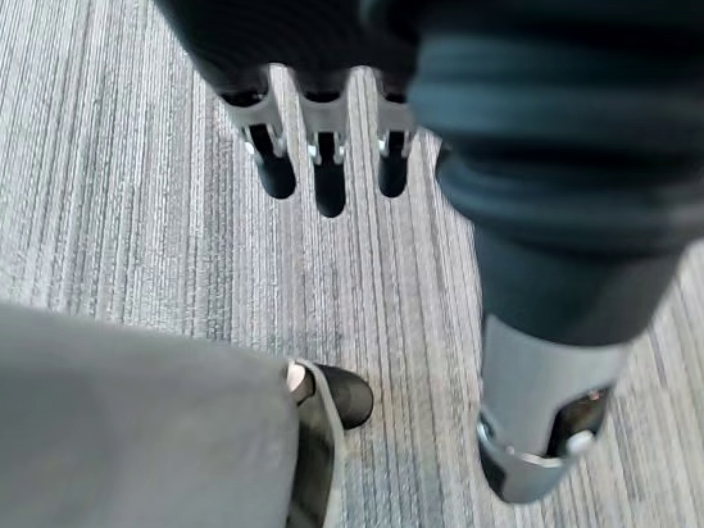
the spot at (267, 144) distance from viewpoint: 15.3 centimeters.
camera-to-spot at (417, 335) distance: 44.7 centimeters.
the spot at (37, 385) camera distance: 10.1 centimeters.
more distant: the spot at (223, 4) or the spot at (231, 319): The spot at (231, 319).
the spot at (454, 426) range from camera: 42.1 centimeters.
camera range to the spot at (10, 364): 9.8 centimeters.
